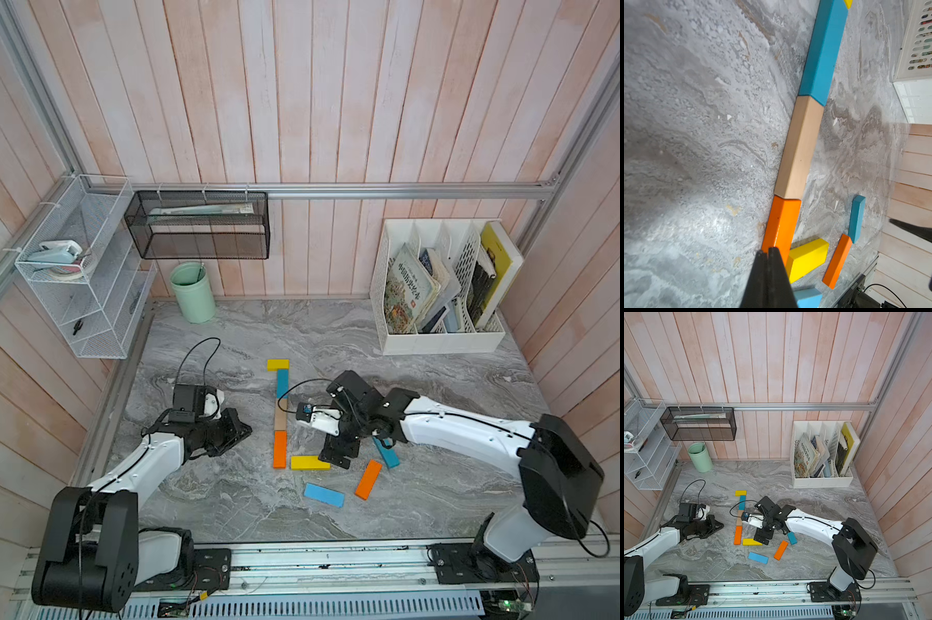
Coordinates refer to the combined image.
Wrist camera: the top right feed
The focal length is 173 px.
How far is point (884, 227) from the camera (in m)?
0.673
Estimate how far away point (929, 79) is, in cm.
33.0
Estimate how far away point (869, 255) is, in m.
0.563
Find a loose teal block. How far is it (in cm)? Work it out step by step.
Location: (857, 219)
Opposite edges: (852, 242), (860, 195)
Apparent size = √((860 - 852)² + (242 - 195)²) = 48 px
Actual size ≈ 9.2 cm
Distance from the camera = focal length × actual size / apparent size = 173 × 9.2 / 48 = 33.2 cm
